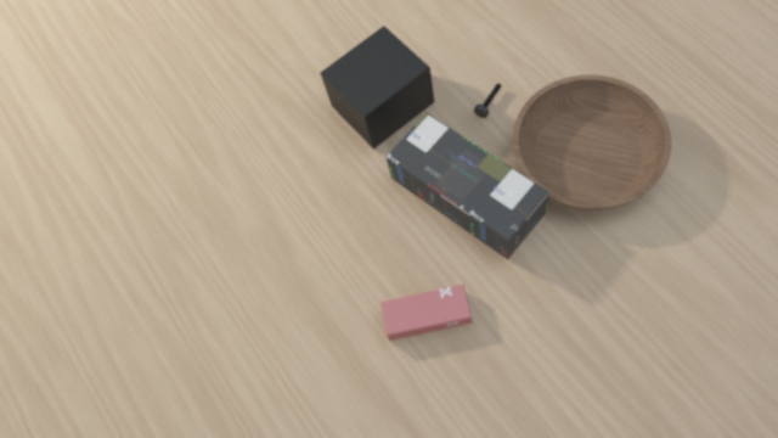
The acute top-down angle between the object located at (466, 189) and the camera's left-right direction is 40 degrees.
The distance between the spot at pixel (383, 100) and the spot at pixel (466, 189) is 0.09 m.
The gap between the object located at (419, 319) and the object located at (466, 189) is 0.04 m.
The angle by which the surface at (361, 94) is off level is 0 degrees.
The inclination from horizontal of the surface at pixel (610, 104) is 49 degrees.
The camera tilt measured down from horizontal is 64 degrees.
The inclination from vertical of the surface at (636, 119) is 40 degrees.
